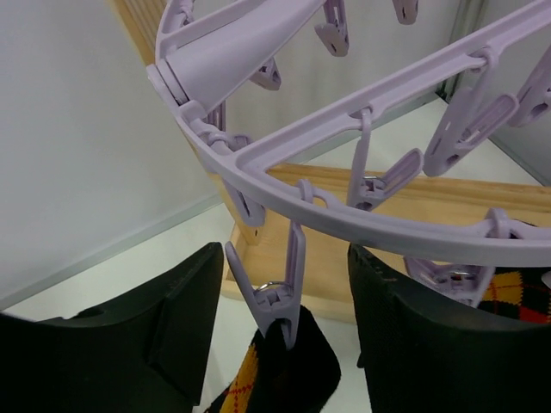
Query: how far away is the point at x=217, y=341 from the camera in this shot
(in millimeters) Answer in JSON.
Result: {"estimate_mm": 504}
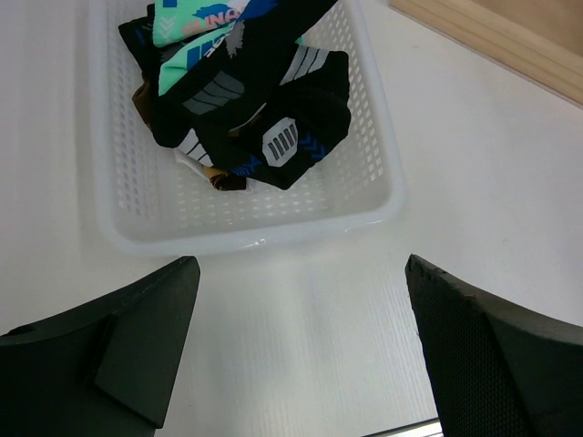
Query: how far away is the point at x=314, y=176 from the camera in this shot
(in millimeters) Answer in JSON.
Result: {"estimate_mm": 419}
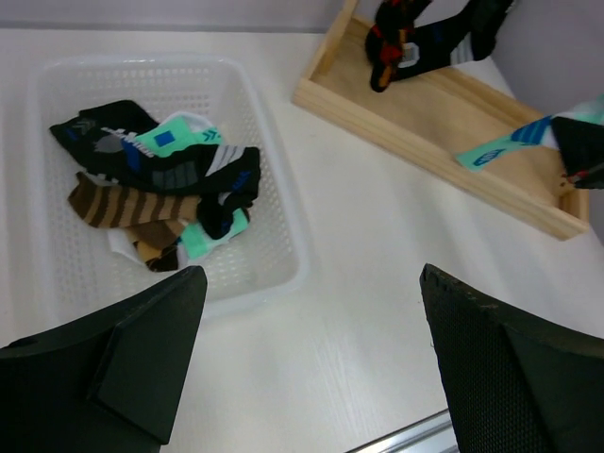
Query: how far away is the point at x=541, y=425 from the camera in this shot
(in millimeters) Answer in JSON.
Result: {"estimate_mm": 69}
